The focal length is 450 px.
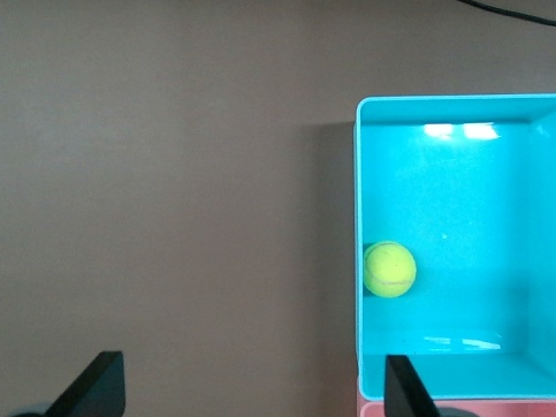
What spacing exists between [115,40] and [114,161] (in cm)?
15.4

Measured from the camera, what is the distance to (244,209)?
0.57 metres

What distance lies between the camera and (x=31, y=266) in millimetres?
583

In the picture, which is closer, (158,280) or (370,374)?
(370,374)

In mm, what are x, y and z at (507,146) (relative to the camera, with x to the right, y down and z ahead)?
(287, -77, 549)

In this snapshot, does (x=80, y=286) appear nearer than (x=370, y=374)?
No

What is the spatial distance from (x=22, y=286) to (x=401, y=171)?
511mm

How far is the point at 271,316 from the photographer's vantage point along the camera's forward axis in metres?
0.57

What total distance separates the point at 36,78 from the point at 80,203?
6.65 inches

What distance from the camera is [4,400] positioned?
593mm

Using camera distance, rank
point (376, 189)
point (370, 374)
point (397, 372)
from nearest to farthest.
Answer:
point (397, 372) < point (370, 374) < point (376, 189)

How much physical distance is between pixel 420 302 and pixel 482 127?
234 mm

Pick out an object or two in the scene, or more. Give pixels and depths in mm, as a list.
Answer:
- blue bin (470, 99): 447 mm
- tennis ball (388, 267): 498 mm

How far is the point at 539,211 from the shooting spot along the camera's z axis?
532 millimetres

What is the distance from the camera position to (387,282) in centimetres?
49.9

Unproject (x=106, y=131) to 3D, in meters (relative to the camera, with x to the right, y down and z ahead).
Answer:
(-0.219, -0.098, 0.571)

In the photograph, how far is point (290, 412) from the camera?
0.58 metres

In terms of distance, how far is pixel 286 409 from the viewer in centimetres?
57.7
